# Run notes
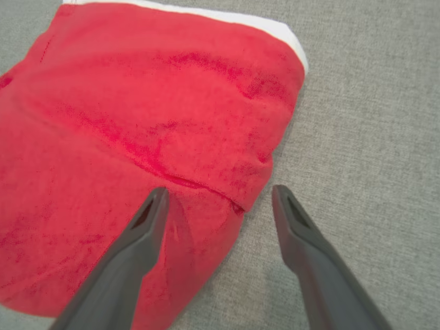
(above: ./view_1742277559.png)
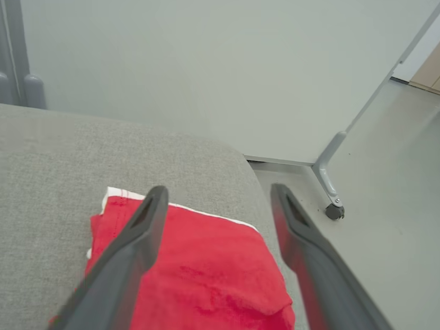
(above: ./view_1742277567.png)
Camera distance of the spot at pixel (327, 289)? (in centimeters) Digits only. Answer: 7.0
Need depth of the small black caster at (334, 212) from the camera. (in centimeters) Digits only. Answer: 90.6
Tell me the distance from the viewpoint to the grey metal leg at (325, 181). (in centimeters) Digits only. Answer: 95.9
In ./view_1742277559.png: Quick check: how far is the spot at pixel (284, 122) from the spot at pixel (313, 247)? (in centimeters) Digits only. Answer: 7.6
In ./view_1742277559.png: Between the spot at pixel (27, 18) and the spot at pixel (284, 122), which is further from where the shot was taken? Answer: spot at pixel (27, 18)
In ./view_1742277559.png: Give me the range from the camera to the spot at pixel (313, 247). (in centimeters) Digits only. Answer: 7.8
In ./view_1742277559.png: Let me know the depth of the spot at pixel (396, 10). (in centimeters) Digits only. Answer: 16.0
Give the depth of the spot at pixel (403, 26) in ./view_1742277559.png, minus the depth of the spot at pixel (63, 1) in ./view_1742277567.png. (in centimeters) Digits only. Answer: -33.0
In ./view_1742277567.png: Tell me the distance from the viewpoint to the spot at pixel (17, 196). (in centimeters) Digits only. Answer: 22.3
